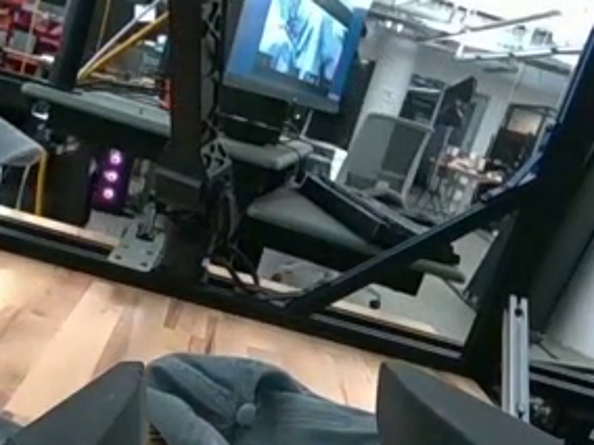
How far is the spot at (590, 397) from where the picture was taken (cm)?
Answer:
72.6 centimeters.
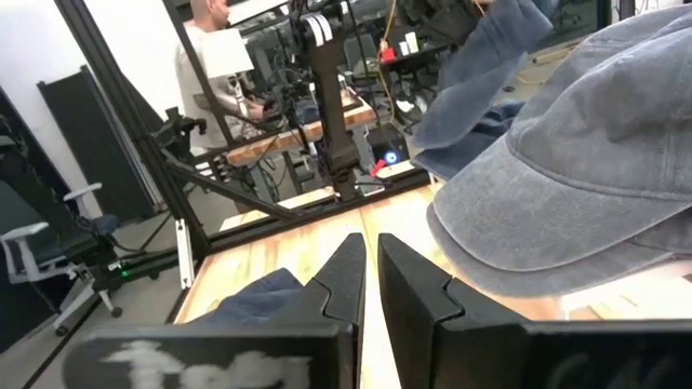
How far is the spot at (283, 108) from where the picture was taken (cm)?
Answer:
173.8 centimeters.
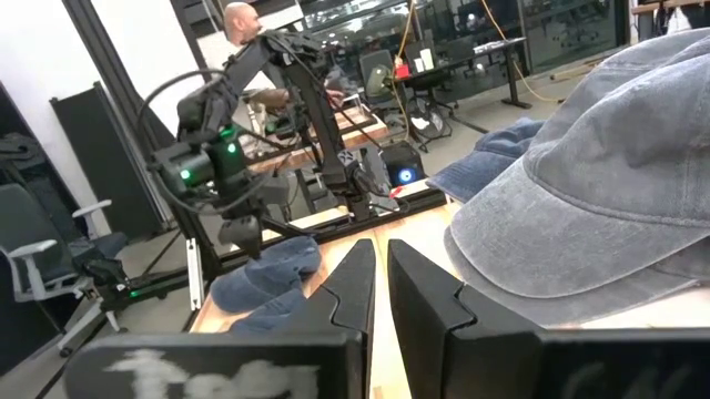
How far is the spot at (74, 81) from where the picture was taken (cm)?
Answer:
349.7 centimeters.
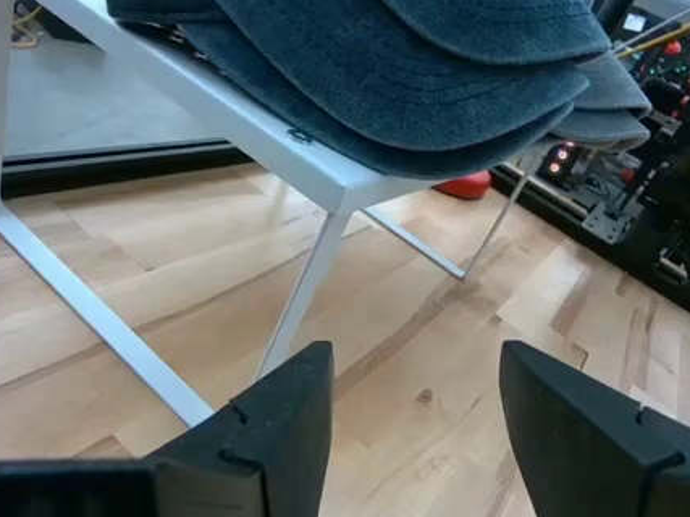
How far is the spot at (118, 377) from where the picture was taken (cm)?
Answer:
28.3 centimeters.
